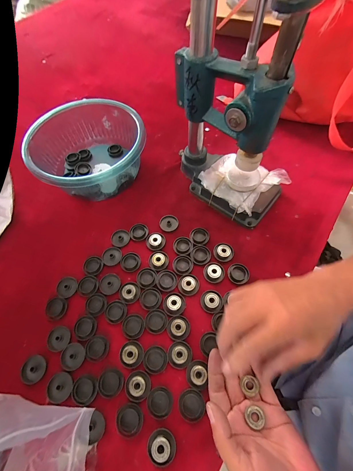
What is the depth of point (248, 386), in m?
0.26
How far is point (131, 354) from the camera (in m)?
0.29
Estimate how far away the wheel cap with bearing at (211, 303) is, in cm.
32.5
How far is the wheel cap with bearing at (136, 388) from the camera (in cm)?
28.1
